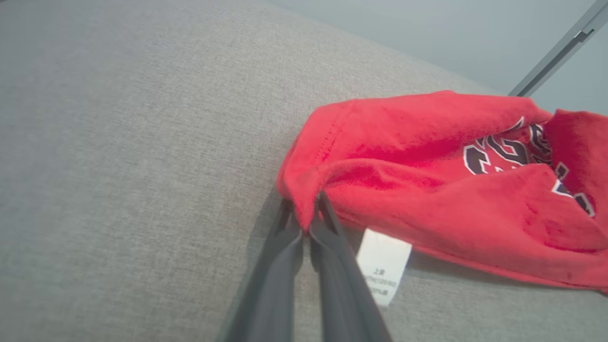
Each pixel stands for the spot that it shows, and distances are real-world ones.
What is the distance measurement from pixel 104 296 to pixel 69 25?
212 millimetres

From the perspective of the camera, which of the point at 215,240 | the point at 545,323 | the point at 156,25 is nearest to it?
the point at 215,240

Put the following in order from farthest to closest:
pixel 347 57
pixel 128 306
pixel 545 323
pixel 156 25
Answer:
pixel 347 57 → pixel 156 25 → pixel 545 323 → pixel 128 306

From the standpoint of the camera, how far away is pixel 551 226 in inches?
6.59

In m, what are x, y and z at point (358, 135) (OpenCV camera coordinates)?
(0.032, -0.021, 0.154)

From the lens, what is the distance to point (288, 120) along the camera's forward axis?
186 millimetres

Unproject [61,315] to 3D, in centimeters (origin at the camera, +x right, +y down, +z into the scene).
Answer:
(-9.2, 5.5, 9.6)

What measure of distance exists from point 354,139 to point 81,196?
0.455ft

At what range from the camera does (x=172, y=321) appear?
0.341 feet

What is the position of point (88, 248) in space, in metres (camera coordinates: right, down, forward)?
(-0.091, 0.033, 0.109)

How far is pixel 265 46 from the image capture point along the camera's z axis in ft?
0.813

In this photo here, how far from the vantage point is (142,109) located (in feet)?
0.522

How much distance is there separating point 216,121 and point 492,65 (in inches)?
31.79

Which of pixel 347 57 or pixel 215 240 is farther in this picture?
pixel 347 57

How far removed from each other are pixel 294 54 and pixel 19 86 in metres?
0.200

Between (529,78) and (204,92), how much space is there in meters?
0.897

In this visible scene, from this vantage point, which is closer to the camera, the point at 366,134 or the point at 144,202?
the point at 144,202

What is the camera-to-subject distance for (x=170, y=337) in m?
0.101

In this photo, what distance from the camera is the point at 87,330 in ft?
0.313

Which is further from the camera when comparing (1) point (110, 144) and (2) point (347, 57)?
(2) point (347, 57)

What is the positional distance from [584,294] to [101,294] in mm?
295

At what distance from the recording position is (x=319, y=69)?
248mm

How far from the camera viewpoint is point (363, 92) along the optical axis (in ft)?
0.798
